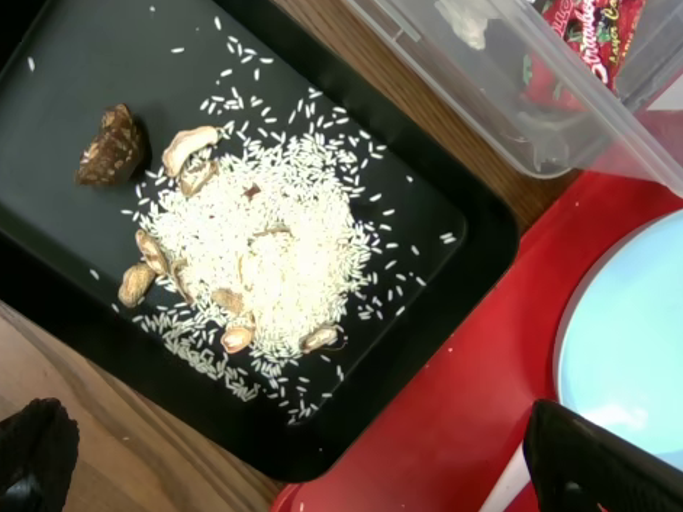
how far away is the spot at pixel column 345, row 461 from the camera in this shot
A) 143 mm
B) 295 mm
B)
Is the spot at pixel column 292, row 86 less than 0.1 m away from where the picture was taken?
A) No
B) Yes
A)
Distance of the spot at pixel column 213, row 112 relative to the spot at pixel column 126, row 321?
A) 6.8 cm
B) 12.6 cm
B)
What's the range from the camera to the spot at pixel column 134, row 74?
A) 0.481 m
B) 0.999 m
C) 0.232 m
C)
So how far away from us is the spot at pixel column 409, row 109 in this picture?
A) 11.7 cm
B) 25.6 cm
B)
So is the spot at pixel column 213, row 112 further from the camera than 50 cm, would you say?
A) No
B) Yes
A)
